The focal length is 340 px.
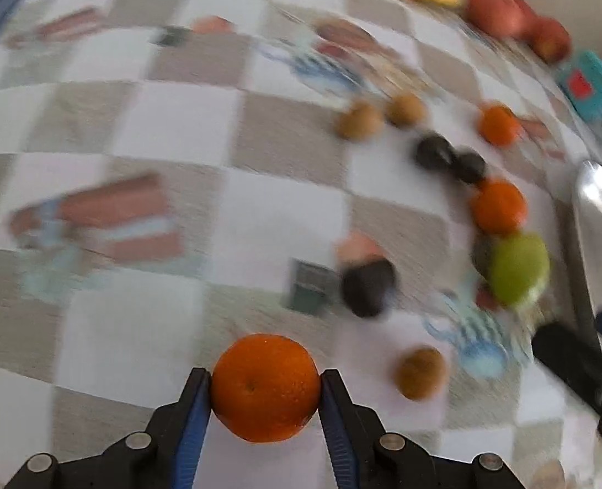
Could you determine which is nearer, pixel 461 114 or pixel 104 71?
pixel 104 71

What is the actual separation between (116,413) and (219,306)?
70 mm

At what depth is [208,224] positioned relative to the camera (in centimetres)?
16.0

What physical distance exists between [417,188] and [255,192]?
9.9cm

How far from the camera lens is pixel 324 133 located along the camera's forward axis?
0.642ft

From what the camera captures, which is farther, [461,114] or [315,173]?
[461,114]

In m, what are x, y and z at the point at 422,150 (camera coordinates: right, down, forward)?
(0.074, -0.058, 0.193)

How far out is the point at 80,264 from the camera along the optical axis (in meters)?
0.138

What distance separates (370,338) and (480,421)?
3.66 inches

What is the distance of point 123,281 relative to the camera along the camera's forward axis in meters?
0.141

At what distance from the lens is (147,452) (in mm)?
60

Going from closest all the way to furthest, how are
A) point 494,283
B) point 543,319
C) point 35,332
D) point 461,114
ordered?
point 35,332, point 494,283, point 543,319, point 461,114

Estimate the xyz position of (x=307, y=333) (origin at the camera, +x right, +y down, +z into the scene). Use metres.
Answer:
(0.003, 0.041, 0.154)

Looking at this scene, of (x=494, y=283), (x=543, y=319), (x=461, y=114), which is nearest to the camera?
(x=494, y=283)

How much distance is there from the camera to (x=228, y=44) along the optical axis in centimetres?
20.7

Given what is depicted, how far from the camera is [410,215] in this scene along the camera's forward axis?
0.626ft

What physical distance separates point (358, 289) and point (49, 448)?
16.6cm

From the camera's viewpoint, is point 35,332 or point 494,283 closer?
point 35,332

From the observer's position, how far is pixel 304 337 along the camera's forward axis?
0.503 feet

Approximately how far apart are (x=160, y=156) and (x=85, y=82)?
90 millimetres

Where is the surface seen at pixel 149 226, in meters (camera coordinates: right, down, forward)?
(-0.073, -0.010, 0.153)

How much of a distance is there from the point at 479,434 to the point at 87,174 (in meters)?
0.267

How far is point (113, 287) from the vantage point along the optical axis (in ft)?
0.457
